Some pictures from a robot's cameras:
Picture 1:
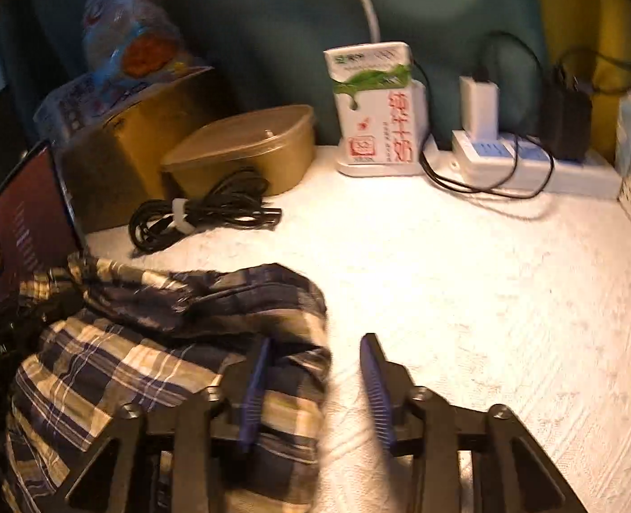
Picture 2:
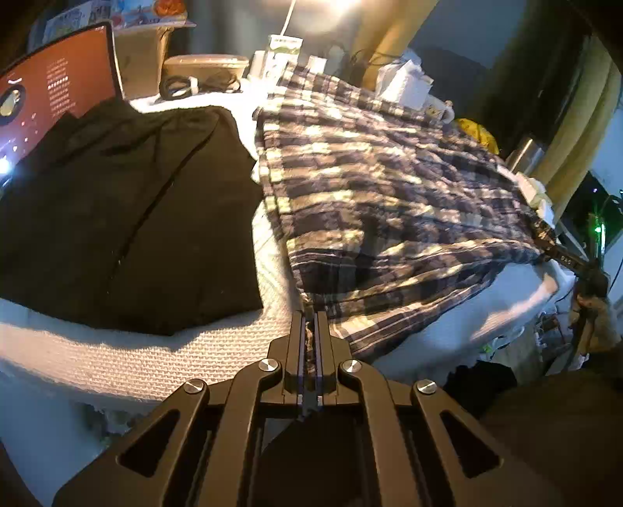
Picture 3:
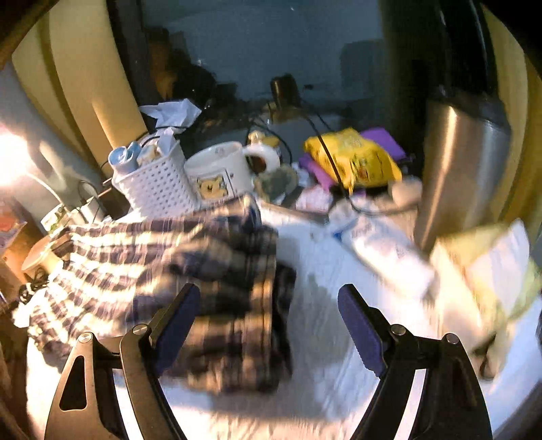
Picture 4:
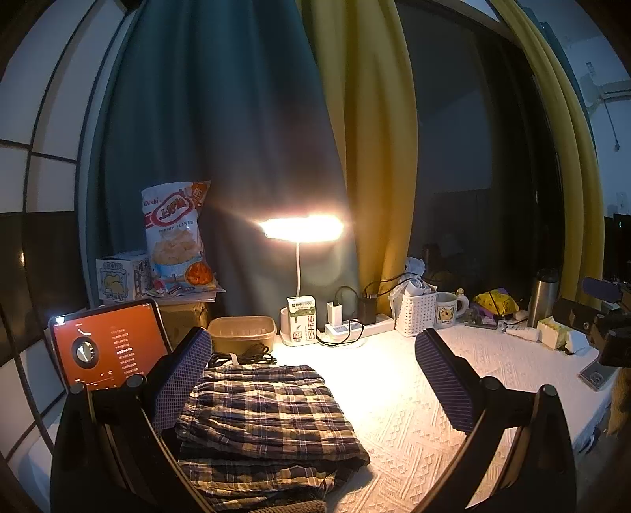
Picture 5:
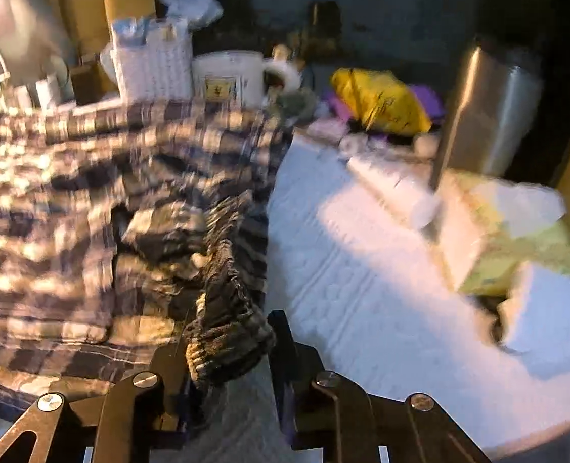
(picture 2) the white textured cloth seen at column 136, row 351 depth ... 9.3 cm
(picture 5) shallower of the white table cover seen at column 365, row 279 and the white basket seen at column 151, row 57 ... The white table cover
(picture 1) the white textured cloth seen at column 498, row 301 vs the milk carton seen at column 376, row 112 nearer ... The white textured cloth
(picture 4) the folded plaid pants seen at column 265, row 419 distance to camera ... 26.8 cm
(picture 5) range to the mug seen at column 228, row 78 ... 34.7 cm
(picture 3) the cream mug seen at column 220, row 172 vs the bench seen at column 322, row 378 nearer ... The bench
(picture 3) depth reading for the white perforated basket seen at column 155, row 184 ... 25.5 cm
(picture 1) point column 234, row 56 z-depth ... 25.5 cm
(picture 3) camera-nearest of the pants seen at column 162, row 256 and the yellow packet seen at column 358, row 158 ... The pants
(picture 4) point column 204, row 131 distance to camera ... 50.9 cm
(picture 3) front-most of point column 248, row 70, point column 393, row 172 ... Point column 393, row 172
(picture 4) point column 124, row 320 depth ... 33.2 cm
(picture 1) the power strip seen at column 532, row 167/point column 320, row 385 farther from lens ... The power strip seen at column 532, row 167
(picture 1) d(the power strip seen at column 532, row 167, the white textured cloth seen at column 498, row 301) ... 13.1 cm
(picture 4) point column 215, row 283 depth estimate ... 56.6 cm
